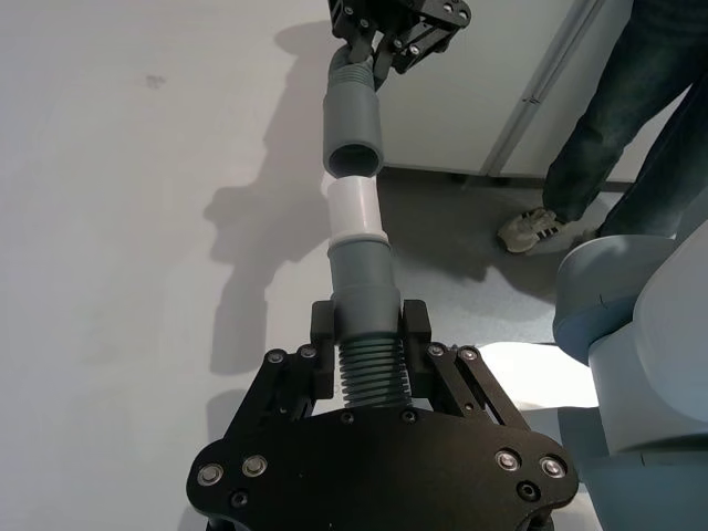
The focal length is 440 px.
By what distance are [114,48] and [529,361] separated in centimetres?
83.1

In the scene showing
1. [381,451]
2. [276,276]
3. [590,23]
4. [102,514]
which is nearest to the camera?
[381,451]

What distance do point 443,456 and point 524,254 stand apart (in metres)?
1.44

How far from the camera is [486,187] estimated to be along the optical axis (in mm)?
1608

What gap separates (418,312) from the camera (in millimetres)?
175

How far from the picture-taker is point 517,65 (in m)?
1.10

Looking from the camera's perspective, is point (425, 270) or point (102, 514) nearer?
point (102, 514)

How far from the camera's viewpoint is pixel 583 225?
1583 millimetres

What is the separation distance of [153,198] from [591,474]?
1.457 feet

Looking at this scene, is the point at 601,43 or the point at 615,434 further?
the point at 601,43

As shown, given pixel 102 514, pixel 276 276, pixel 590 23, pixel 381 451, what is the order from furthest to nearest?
pixel 590 23, pixel 276 276, pixel 102 514, pixel 381 451

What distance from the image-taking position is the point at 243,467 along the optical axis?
11.7 centimetres

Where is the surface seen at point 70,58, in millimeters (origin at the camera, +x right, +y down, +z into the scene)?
(-263, -194, 400)

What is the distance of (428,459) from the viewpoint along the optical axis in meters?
0.12

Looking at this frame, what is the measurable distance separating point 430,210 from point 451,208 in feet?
0.28

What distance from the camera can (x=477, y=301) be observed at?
4.233 feet

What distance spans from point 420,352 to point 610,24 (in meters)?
1.18

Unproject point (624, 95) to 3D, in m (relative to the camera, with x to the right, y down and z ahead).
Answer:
(0.605, -0.382, 0.960)

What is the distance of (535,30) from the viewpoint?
39.96 inches

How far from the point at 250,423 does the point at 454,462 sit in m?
0.06

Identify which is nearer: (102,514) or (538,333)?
(102,514)

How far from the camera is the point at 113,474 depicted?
0.791 feet

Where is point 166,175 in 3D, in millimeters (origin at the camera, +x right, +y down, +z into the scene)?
(-153, -75, 355)
